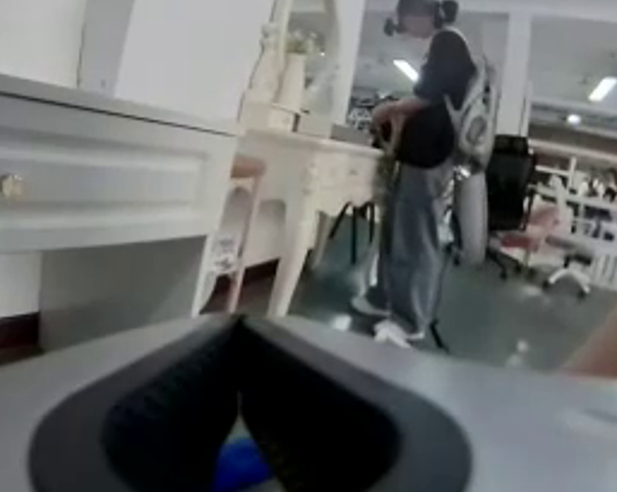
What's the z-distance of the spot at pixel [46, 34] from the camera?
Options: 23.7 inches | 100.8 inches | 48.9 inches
23.7 inches
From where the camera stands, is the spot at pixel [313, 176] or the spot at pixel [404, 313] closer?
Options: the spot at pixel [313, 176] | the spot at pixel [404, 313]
the spot at pixel [313, 176]
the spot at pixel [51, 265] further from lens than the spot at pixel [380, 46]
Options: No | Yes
No
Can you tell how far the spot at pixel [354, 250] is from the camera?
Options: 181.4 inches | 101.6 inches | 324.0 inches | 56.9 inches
101.6 inches
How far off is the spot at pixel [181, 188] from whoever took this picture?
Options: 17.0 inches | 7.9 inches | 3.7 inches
17.0 inches
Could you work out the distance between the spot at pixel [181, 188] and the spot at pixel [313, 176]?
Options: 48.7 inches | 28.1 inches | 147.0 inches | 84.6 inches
28.1 inches
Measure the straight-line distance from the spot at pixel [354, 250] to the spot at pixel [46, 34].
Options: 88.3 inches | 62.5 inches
88.3 inches
